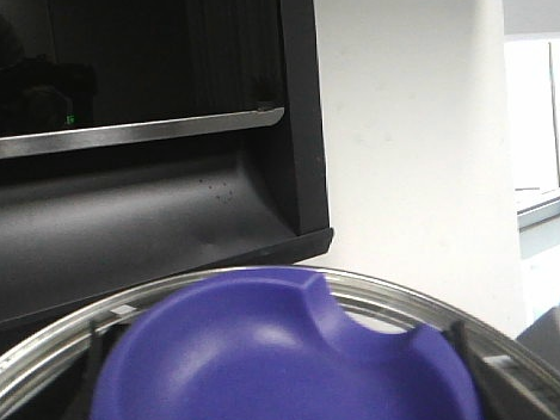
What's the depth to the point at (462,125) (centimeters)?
About 67.9 centimeters from the camera.
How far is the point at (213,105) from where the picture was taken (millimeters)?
It's about 467 millimeters away.
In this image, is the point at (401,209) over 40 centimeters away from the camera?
yes
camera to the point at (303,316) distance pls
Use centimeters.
Around 9.6 centimeters.
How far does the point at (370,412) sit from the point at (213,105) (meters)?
Around 0.402 meters, point to point.
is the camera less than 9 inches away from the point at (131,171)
no
